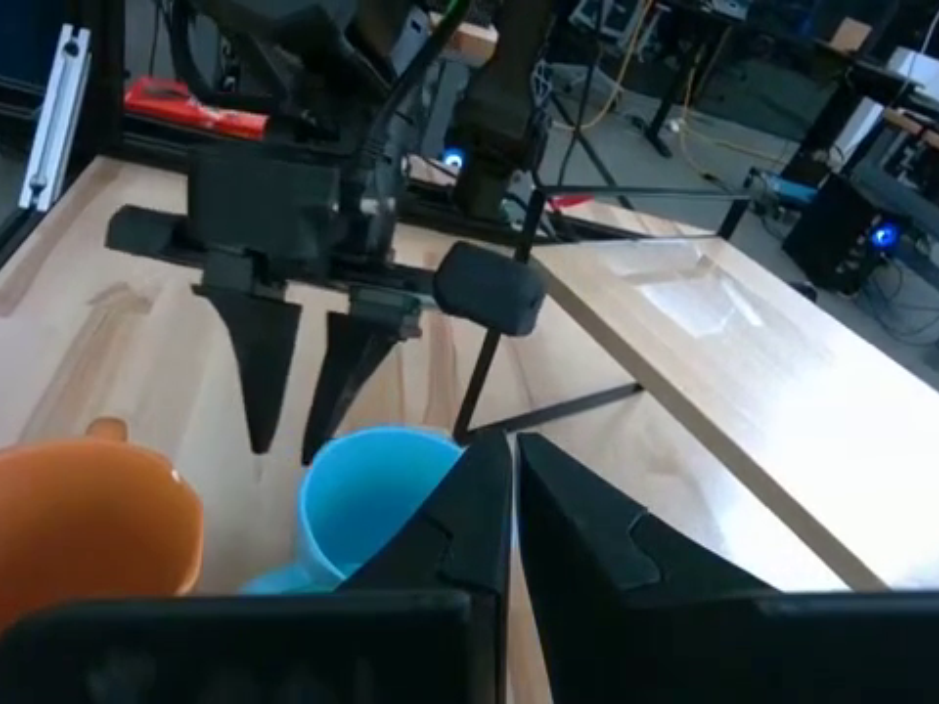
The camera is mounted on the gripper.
To keep away from the matte light blue faceted mug at (380, 468), should the gripper head left or head right?
right
Which way along the image's horizontal axis does the matte light blue faceted mug at (380, 468) need to go to meet the orange mug at (63, 521)? Reply with left or right.
left
Gripper should back off from the orange mug at (63, 521). Down or up in the image?
up
